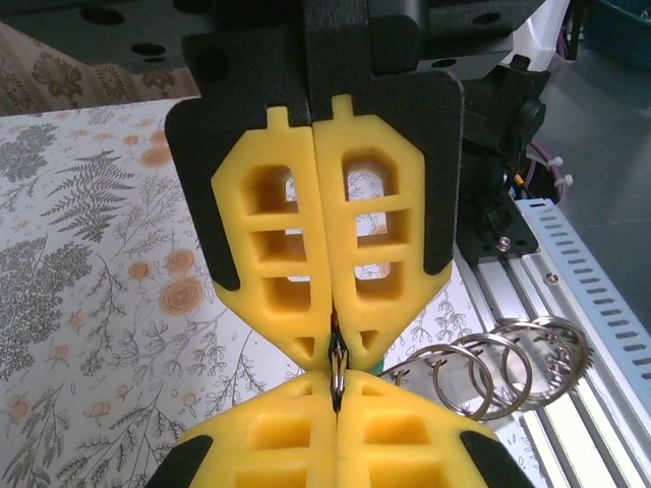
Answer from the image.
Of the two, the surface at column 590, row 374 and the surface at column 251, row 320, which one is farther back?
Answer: The surface at column 590, row 374.
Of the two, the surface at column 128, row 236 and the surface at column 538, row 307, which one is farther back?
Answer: The surface at column 128, row 236.
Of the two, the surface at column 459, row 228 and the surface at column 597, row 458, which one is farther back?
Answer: The surface at column 459, row 228.
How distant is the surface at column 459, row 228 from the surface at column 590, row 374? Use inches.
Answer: 6.4 inches.
